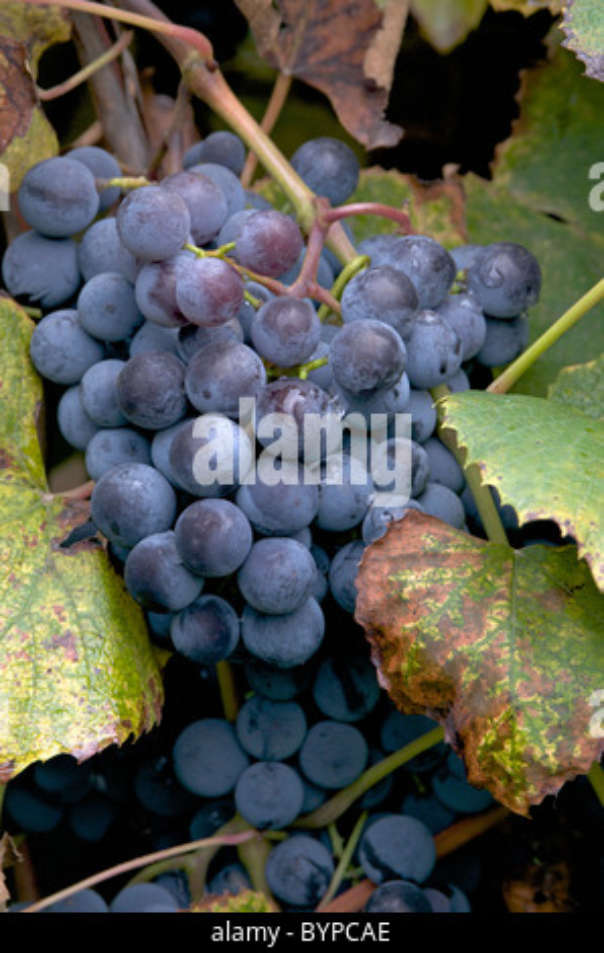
What's the range from the camera to the individual grape at column 132, row 503? Answer in mm. Reply in plain English. The individual grape at column 132, row 503 appears at a camera distance of 254 millimetres.
Which is closer to where the photo was taken from, the vine stem at column 144, row 862 or point column 469, row 157? Reply in plain English. Comparing the vine stem at column 144, row 862 with point column 469, row 157, the nearer to the camera is the vine stem at column 144, row 862.
Please tell me whether point column 179, row 783 or point column 594, row 45 is farther from the camera. Reply in plain English. Looking at point column 179, row 783 and point column 594, row 45, the one further back is point column 179, row 783.
Depth reading at point column 179, row 292? Answer in mm. Reply in plain English. The depth at point column 179, row 292 is 253 millimetres.
Work out how far the vine stem at column 144, row 862 is from the individual grape at column 132, row 503. Answer in mm. Reply in plain English. From the vine stem at column 144, row 862 to the individual grape at column 132, row 503 it is 80 millimetres.
